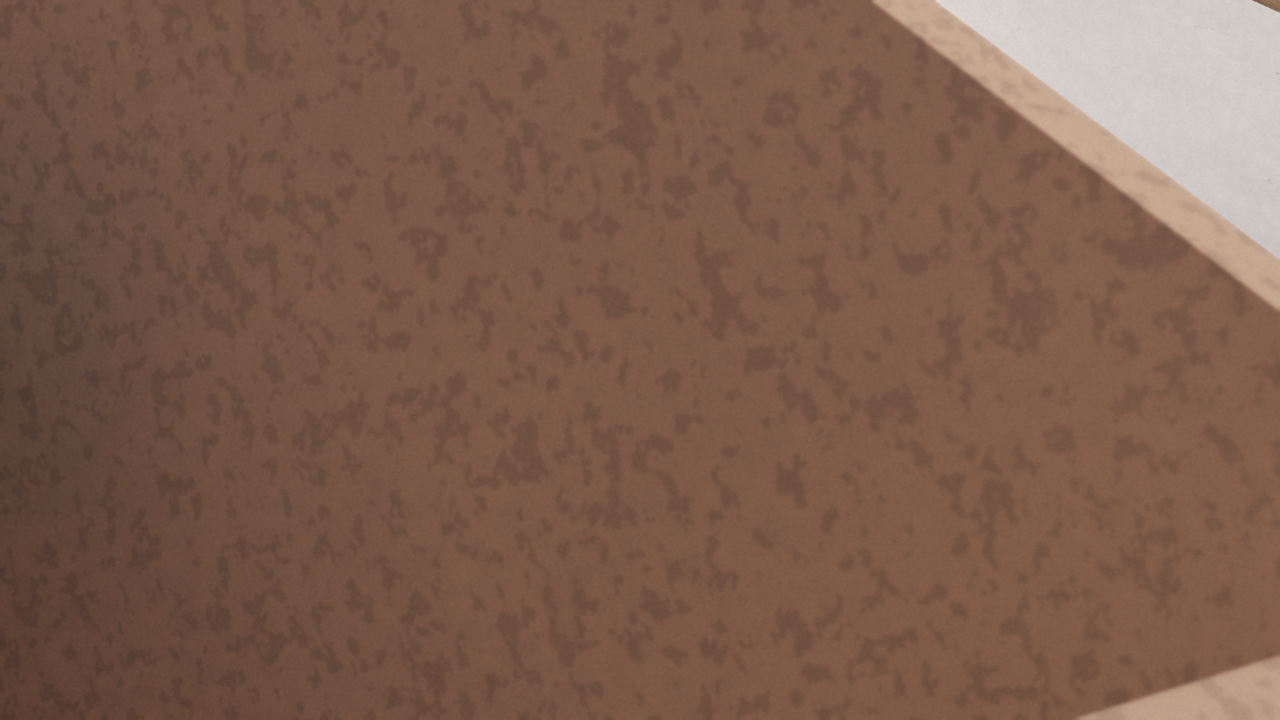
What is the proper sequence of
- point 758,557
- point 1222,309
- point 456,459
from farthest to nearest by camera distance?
point 456,459, point 758,557, point 1222,309

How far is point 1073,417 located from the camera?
38.5cm

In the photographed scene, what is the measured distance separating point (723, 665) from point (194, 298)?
88mm

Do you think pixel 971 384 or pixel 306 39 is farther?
pixel 306 39

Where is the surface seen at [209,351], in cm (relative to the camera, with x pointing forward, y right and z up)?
(47.2, -5.0, 0.1)

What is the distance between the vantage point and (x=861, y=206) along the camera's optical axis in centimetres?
40.0

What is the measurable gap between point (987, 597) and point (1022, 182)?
41 mm

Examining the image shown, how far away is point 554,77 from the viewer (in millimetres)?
427

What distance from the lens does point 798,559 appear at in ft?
1.35

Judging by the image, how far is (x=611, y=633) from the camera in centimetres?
43.2

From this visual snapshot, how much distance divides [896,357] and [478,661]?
0.07 m

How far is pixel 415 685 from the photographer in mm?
455

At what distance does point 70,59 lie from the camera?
0.48 metres

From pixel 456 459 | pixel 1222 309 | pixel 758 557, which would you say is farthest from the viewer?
pixel 456 459

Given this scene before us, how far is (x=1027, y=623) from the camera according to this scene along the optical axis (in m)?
0.39

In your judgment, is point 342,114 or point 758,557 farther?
point 342,114

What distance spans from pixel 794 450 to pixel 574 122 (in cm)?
4.4

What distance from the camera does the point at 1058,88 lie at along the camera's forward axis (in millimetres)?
842

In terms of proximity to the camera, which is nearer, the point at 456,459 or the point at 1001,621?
the point at 1001,621

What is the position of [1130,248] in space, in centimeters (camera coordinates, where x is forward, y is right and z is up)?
(37.8, 4.6, 1.0)

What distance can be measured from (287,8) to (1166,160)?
1.321ft

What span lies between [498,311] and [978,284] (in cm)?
6.7

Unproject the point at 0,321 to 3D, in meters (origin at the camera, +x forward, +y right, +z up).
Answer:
(0.499, -0.078, 0.005)
